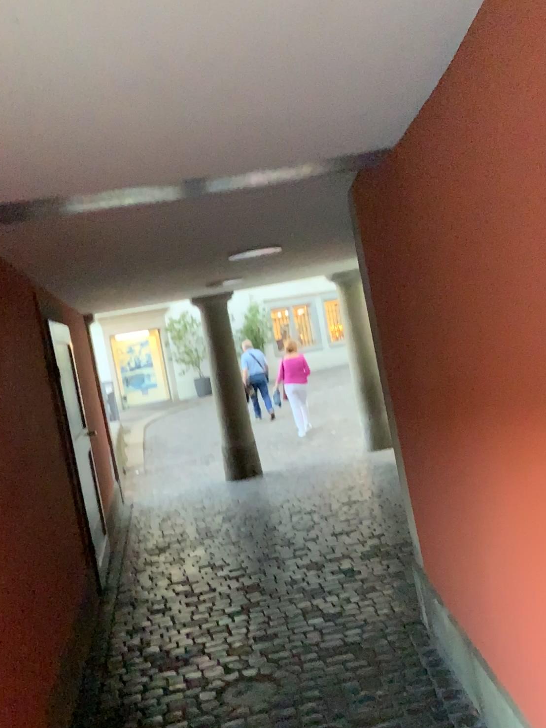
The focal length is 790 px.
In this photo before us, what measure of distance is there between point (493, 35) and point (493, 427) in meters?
0.92

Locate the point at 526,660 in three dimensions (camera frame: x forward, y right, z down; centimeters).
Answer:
(199, 64, 75)

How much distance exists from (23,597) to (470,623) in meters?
1.67

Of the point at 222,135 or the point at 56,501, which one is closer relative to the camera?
the point at 222,135

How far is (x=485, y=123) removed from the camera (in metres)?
1.59

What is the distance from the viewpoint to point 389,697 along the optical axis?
2.97 m

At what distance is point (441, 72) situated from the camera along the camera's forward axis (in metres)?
1.80

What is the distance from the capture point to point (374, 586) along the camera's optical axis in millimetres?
4255

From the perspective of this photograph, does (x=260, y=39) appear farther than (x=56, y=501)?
No

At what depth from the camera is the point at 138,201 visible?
309 cm

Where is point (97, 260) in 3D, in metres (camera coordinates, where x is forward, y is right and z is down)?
(4.58, -1.02, -0.60)

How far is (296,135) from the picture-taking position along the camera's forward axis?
2.26 metres

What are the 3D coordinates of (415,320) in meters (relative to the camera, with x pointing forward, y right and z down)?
(2.66, 0.48, -0.15)

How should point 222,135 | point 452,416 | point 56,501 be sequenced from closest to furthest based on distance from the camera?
point 222,135
point 452,416
point 56,501

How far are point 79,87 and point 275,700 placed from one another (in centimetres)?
245

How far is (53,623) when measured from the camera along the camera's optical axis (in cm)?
355

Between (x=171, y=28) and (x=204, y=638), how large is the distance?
3194mm

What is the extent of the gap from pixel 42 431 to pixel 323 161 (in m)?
2.30

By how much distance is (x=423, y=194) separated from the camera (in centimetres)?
228

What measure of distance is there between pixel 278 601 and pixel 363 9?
11.3ft

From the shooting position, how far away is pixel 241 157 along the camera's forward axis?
8.00 feet

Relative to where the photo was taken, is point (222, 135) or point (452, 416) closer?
point (222, 135)

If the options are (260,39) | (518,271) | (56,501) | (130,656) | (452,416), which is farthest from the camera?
(56,501)
